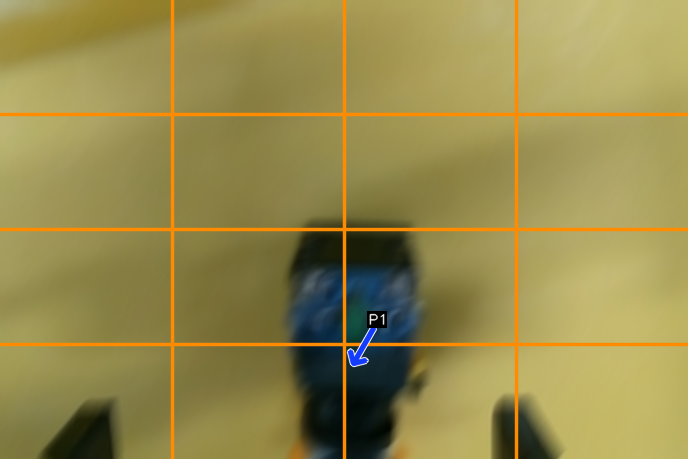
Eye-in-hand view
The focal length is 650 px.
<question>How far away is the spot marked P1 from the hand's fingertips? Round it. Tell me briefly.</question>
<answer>2 cm from the fingertips.</answer>
